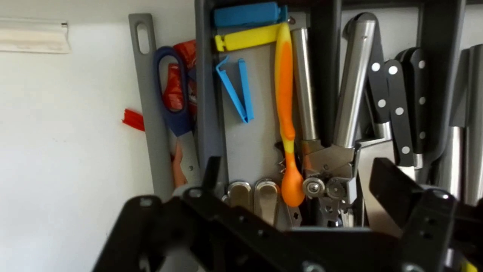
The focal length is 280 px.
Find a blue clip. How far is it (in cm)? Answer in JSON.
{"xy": [260, 14], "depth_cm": 22.2}
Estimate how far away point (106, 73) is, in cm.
26.1
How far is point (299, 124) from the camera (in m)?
0.265
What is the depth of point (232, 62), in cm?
24.9
